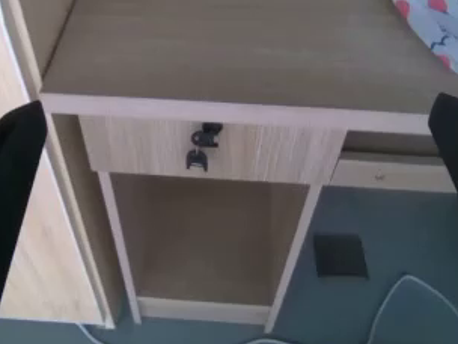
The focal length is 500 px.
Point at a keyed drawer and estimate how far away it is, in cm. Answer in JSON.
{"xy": [134, 147], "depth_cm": 56.7}
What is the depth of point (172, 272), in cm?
98.7
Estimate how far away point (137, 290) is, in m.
0.936
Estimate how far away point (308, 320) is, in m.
1.040
